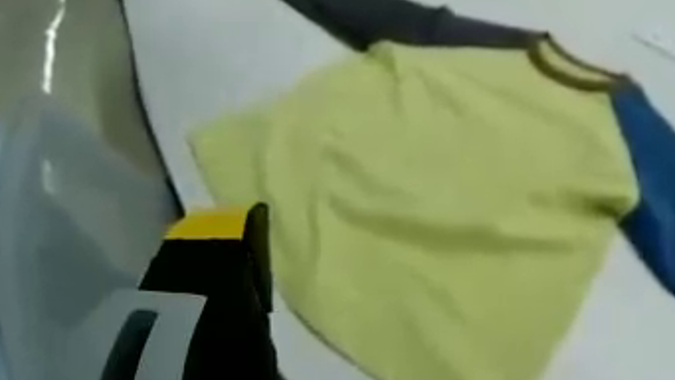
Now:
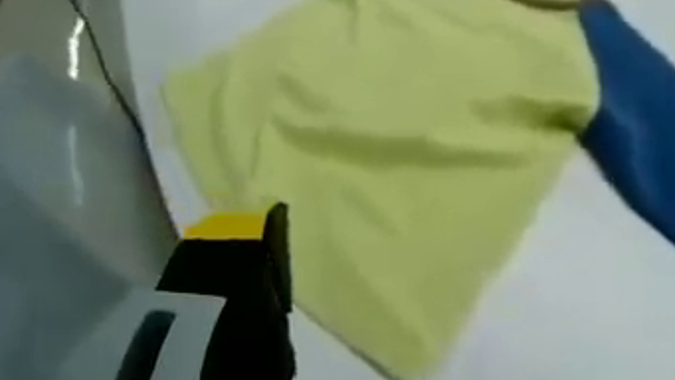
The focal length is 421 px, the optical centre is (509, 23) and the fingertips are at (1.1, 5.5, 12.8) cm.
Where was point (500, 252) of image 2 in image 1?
[558, 333]
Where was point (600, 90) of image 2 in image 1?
[636, 179]
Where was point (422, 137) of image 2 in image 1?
[482, 225]
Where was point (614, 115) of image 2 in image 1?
[651, 207]
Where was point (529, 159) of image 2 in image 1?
[578, 245]
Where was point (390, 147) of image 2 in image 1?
[451, 232]
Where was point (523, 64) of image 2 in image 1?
[567, 151]
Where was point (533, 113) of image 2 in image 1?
[580, 202]
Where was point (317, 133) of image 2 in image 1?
[378, 216]
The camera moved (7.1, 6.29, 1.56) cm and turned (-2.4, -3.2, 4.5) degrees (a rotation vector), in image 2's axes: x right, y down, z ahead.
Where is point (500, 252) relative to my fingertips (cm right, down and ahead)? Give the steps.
Match in image 1: (558, 333)
Lens distortion: too large to triangulate
Depth ≈ 22.7 cm
Right of the camera ≈ -0.5 cm
Down from the camera ≈ 13.8 cm
From the fingertips = (right, down, depth) − fingertips = (-0.5, 13.8, 22.7) − (1.1, 5.5, 12.8) = (-1.6, 8.3, 9.9) cm
Between the fingers? no
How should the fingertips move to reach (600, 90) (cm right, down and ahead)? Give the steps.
Match in image 1: (636, 179)
Lens distortion: too large to triangulate
Depth ≈ 33.9 cm
Right of the camera ≈ 7.6 cm
Down from the camera ≈ 5.5 cm
From the fingertips = (right, down, depth) − fingertips = (7.6, 5.5, 33.9) − (1.1, 5.5, 12.8) = (6.5, 0.0, 21.1) cm
Between the fingers? no
